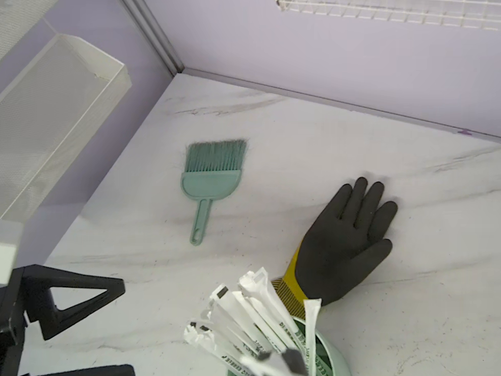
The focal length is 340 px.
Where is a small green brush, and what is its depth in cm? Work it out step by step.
Location: (212, 172)
Edge pixels: (198, 244), (217, 142)
Size in pixels = √((217 - 198)² + (244 - 142)²) = 104 px
True size ≈ 18.7 cm
Depth = focal length · true size / size in pixels = 340 · 18.7 / 104 = 61.1 cm
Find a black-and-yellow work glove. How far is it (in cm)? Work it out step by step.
Location: (344, 247)
Edge pixels: (310, 227), (369, 274)
Size in pixels = √((369 - 310)² + (274 - 227)²) = 75 px
True size ≈ 10.5 cm
Depth = focal length · true size / size in pixels = 340 · 10.5 / 75 = 47.6 cm
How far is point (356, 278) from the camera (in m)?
0.46
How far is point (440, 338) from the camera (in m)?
0.42
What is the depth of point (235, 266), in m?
0.54
